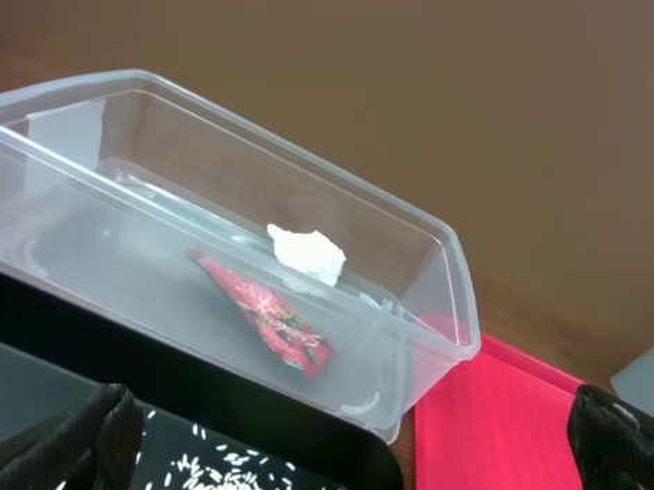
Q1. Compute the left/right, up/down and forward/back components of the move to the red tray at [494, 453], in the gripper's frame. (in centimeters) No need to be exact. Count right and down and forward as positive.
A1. [11, 23, 17]

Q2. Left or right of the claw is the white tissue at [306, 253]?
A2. left

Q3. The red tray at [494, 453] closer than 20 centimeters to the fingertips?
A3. No

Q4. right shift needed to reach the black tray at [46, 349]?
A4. No

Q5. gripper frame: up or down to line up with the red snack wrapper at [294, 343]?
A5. down

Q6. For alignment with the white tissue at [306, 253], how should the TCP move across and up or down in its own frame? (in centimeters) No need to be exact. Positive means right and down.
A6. [-4, 10]

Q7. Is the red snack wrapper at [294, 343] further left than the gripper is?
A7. Yes

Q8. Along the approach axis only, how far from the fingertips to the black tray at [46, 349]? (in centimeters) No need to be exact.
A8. 12

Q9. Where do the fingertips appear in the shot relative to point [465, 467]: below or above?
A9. Above

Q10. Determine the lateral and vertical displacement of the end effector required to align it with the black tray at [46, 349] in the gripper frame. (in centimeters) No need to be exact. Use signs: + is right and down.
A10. [-17, 9]

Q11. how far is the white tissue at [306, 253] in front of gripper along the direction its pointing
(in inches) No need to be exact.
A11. 10

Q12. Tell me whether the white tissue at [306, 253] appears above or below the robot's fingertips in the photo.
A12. Above

